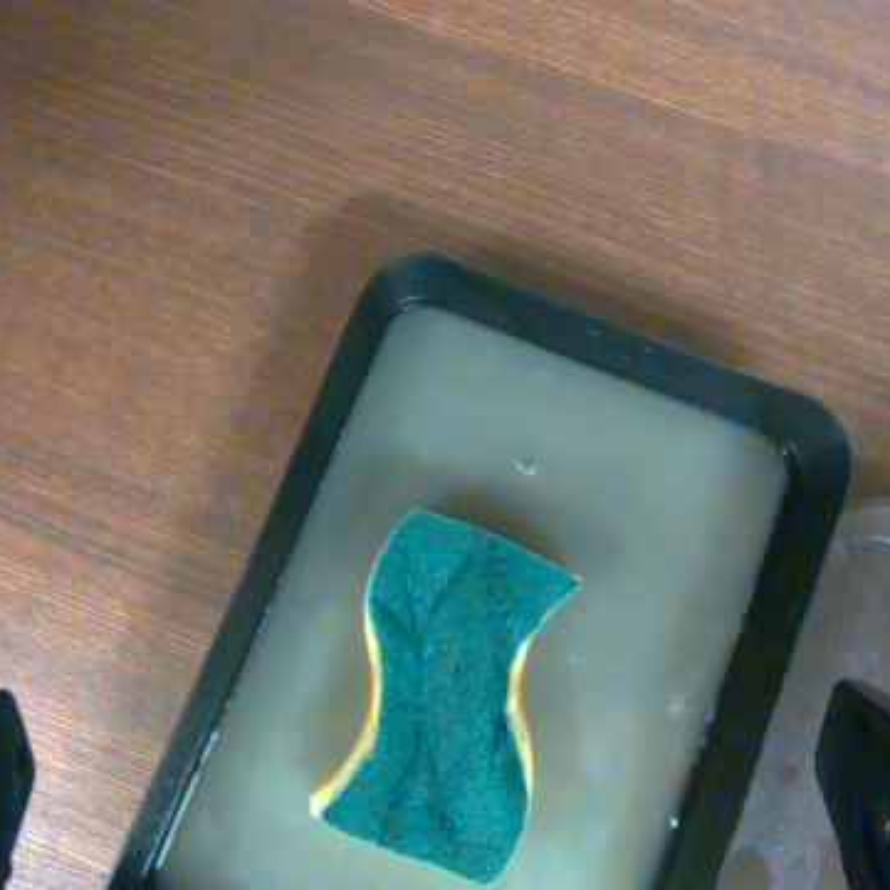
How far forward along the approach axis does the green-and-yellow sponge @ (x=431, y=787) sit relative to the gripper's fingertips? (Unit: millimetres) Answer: Approx. 124 mm
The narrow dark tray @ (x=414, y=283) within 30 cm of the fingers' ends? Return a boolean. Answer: True
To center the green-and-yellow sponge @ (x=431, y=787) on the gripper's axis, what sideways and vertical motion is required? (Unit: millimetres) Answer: Right 1 mm, down 154 mm
